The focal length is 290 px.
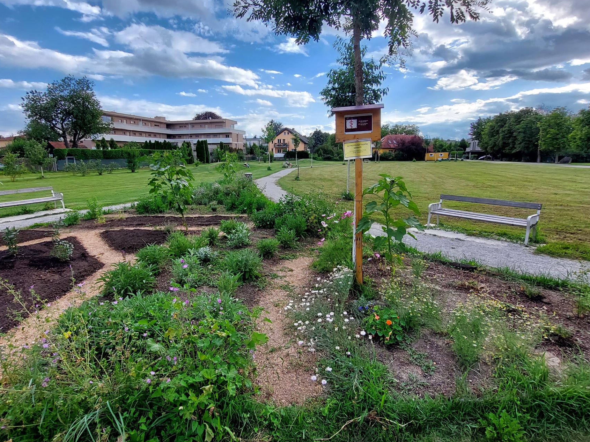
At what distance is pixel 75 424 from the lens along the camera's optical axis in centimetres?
155

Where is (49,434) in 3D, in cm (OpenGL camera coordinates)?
(-146, -127, -159)

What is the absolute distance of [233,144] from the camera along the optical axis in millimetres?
67245

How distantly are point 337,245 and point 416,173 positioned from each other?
2374 centimetres

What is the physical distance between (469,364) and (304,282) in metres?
2.06

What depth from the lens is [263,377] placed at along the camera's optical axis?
7.63ft

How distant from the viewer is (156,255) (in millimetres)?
4135

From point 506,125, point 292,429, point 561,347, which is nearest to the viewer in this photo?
point 292,429

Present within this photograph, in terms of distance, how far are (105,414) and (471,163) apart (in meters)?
48.7

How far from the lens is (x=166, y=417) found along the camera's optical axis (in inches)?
67.2

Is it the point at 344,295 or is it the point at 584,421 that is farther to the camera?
the point at 344,295

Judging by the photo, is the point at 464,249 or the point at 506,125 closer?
the point at 464,249

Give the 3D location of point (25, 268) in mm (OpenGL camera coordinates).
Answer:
(-3986, -704, -3945)

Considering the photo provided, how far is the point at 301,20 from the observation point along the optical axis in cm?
359

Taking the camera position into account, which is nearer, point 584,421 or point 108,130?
point 584,421

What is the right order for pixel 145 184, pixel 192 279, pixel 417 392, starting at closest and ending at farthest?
pixel 417 392, pixel 192 279, pixel 145 184

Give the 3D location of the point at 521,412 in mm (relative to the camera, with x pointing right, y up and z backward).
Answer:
(1454, -1254, -2062)

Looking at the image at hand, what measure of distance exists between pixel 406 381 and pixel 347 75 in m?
3.86

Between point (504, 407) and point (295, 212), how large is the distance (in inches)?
191

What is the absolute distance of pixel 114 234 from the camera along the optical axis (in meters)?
5.85

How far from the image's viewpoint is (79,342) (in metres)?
2.09

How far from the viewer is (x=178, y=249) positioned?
4.54 meters

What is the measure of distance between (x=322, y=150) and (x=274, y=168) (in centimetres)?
2491
